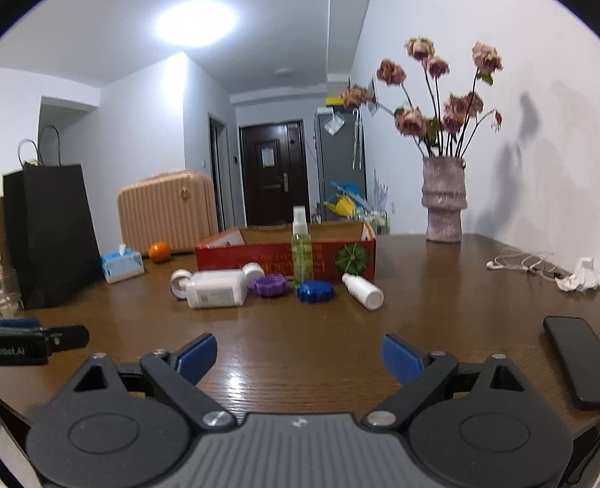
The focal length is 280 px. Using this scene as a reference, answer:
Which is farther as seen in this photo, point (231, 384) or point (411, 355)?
point (231, 384)

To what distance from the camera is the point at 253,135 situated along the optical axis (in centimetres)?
469.6

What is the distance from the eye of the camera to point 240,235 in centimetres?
70.9

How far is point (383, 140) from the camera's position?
2.139 metres

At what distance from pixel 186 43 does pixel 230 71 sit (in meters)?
1.127

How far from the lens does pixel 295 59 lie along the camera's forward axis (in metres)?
3.079

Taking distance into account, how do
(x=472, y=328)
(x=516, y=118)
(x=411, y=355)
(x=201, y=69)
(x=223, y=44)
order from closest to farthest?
(x=411, y=355) < (x=472, y=328) < (x=516, y=118) < (x=223, y=44) < (x=201, y=69)

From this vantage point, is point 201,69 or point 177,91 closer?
point 177,91

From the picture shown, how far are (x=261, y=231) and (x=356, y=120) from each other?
290.3 cm

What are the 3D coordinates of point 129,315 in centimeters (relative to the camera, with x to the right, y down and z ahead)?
(-27.9, 7.5, 39.1)

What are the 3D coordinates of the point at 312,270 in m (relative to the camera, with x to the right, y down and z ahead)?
(0.020, 0.001, 0.454)

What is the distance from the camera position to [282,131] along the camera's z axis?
4649mm

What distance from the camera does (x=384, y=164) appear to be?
7.129 ft

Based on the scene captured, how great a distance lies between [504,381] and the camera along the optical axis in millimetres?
73

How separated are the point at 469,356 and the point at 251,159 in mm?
5162

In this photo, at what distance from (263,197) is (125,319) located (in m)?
4.863

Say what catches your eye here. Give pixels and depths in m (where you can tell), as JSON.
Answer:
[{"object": "purple lid", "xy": [270, 285], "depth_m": 0.423}, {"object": "green spray bottle", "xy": [301, 248], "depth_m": 0.432}, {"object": "black phone", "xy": [576, 360]}, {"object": "red cardboard box", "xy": [263, 255], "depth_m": 0.484}, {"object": "small white bottle", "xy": [362, 290], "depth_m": 0.369}, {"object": "blue lid", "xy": [315, 291], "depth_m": 0.397}]

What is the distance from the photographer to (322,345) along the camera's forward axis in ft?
0.953
